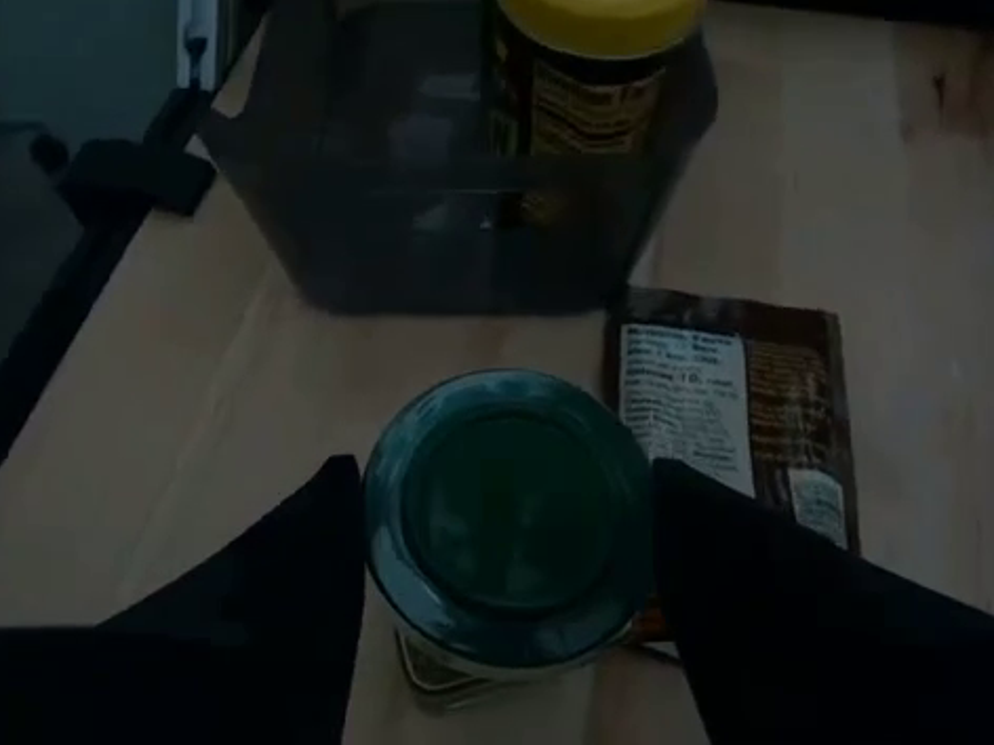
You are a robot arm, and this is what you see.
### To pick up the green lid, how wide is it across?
~43 millimeters

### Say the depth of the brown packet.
~204 millimeters

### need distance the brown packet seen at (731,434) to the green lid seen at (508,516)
~128 millimeters

